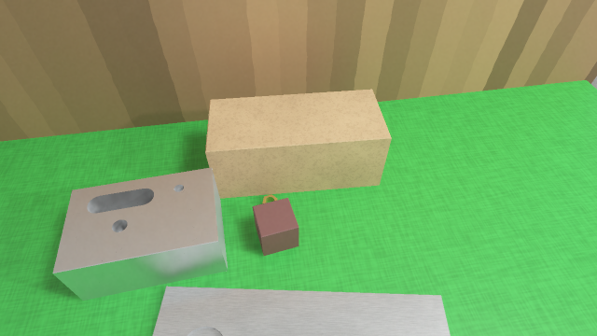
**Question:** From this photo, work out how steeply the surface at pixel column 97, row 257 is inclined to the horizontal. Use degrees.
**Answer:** 0

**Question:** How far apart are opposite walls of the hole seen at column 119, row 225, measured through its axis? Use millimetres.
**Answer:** 11

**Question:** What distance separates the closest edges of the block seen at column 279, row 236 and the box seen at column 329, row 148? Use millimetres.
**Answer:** 28

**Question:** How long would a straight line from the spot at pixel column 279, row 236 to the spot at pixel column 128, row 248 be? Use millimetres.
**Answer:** 112

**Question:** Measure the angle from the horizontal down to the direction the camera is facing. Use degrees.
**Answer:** 48

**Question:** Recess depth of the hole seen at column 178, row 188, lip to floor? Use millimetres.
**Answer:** 6

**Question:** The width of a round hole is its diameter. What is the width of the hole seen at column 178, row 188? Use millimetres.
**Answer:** 8

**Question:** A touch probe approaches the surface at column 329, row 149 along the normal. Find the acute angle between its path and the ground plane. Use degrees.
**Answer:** 0

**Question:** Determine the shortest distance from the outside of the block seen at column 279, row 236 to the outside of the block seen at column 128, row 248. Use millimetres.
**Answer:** 29

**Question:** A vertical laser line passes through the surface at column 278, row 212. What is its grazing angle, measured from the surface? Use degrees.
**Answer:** 90

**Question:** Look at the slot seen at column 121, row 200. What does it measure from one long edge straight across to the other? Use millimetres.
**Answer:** 17

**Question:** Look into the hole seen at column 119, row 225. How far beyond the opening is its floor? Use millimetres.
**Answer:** 12

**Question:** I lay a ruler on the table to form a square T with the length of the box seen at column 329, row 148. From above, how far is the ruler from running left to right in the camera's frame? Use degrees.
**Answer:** 84

